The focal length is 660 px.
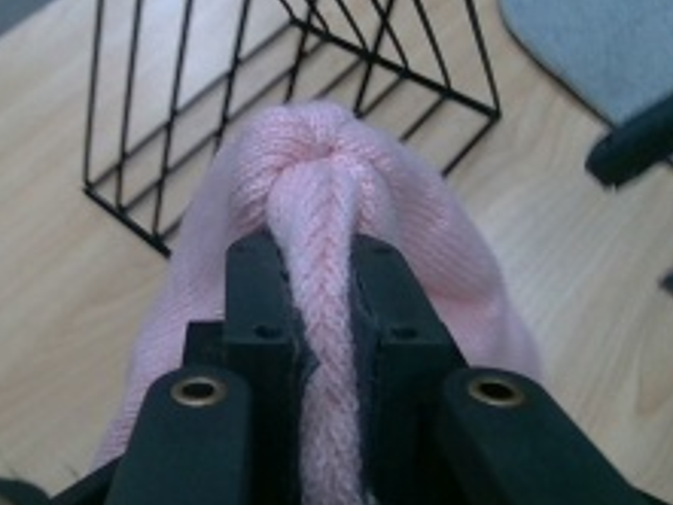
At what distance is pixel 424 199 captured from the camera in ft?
0.458

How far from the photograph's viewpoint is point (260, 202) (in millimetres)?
116

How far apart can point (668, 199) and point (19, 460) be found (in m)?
0.349

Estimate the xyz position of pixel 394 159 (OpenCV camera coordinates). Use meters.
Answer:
(0.011, -0.018, 0.132)

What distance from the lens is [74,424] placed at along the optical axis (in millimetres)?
300

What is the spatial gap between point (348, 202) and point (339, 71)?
1.102 ft

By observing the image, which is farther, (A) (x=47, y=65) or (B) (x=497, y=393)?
(A) (x=47, y=65)

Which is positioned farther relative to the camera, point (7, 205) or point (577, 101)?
point (577, 101)

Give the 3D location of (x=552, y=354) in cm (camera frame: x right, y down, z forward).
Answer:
(9.7, 4.7, 31.9)

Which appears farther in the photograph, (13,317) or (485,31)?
(485,31)

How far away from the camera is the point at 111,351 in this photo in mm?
320

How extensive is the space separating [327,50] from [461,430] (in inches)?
15.72

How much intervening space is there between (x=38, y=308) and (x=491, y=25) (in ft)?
1.094

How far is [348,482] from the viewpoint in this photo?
85 mm

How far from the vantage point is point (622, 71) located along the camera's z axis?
16.32 inches

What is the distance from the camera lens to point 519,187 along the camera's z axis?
1.224 ft

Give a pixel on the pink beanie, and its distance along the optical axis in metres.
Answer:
[327, 171], 0.115 metres

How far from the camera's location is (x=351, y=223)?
0.344 ft
